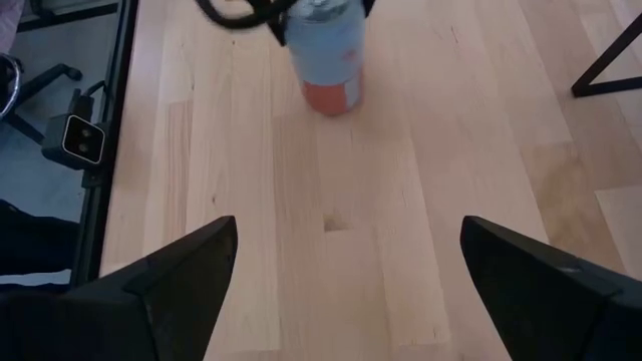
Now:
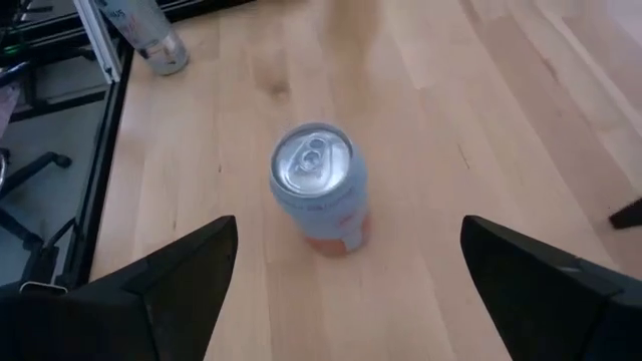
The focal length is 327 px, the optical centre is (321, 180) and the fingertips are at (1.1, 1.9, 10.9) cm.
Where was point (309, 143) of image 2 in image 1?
out of view
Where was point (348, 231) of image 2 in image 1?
[348, 74]
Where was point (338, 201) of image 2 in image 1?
[343, 17]
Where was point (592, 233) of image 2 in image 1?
[555, 100]
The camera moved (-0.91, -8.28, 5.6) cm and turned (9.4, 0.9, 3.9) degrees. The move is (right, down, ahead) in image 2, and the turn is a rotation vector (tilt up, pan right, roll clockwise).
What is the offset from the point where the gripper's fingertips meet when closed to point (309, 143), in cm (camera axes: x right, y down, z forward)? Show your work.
Match in image 1: out of view, so can't triangulate
Depth by eye ≈ 21.2 cm
Right of the camera = (x - centre x) · depth / focal length = (309 - 321) · 21.2 / 327 = -0.8 cm
Down from the camera = (y - centre y) · depth / focal length = (143 - 180) · 21.2 / 327 = -2.4 cm
From the fingertips = (right, down, depth) - fingertips = (-0.8, -2.4, 21.2) - (1.1, 1.9, 10.9) = (-1.9, -4.3, 10.3) cm
Between the fingers? no
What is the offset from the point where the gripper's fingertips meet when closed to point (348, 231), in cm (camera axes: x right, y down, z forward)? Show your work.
Match in image 1: (348, 74)
Lens distortion: small
Corrected for the turn = (348, 74) rotated by (-9.4, -0.9, -3.9) degrees = (337, 129)
Parallax in y = 129 - 231 = -102 px
Pixels from centre = 129 - 180 = -51 px
Depth = (focal length · move down - pixels from centre · move ahead) / parallax = (327 · (-8.28) - (-51) · 5.6) / (-102) = (-2707.56 - (-285.6)) / (-102) = -2421.96 / (-102) = 23.7 cm
Right of the camera = (x - centre x) · depth / focal length = (348 - 321) · 23.7 / 327 = 2.0 cm
Down from the camera = (y - centre y) · depth / focal length = (231 - 180) · 23.7 / 327 = 3.7 cm
From the fingertips = (right, down, depth) - fingertips = (2.0, 3.7, 23.7) - (1.1, 1.9, 10.9) = (0.9, 1.8, 12.8) cm
Between the fingers? no
